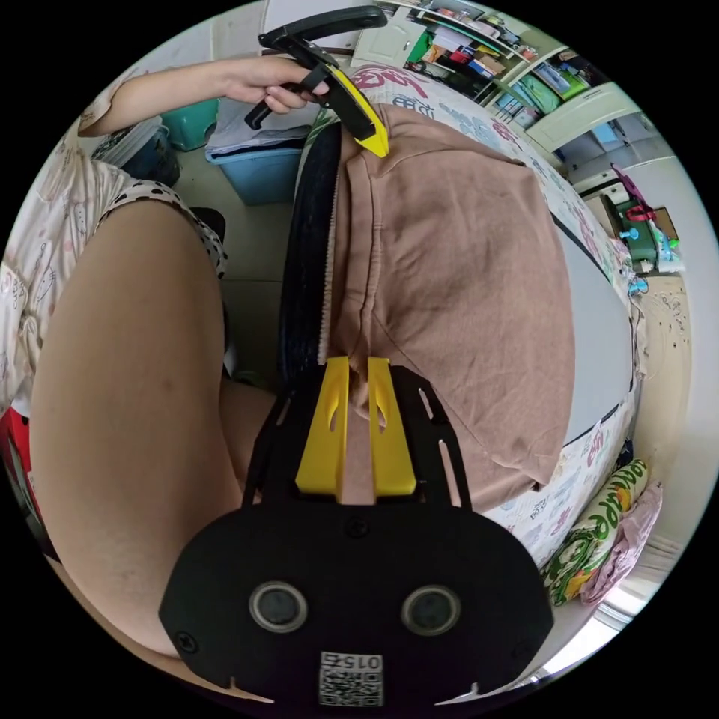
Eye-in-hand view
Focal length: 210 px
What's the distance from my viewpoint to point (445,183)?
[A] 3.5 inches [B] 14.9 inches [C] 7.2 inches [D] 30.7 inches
C
